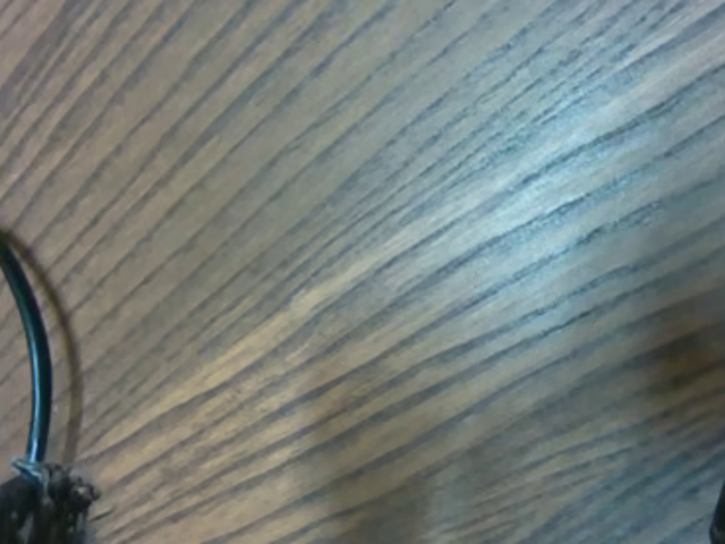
Question: What depth would a depth sensor at the camera report for the surface at (682,127)? Answer in a sentence.
Answer: The surface at (682,127) sits about 13 centimetres away.

Question: Tell me the distance from the viewpoint to the surface at (184,322). Answer in a sentence.
Answer: It's about 18 centimetres away.

Question: camera to the surface at (237,235) distance pls
Tell me briefly.
Answer: About 17 centimetres.

Question: The surface at (536,450) closer than 8 centimetres to the lens? (Y/N)
Answer: N

Question: What's the camera depth reading for the surface at (383,399)? Answer in a sentence.
Answer: It's 15 centimetres away.

Question: I'd like the distance from the camera to the surface at (507,479). Tell me briefly.
Answer: Depth: 14 centimetres.

Question: The surface at (566,318) — depth? Tell me briefly.
Answer: Somewhere near 14 centimetres.

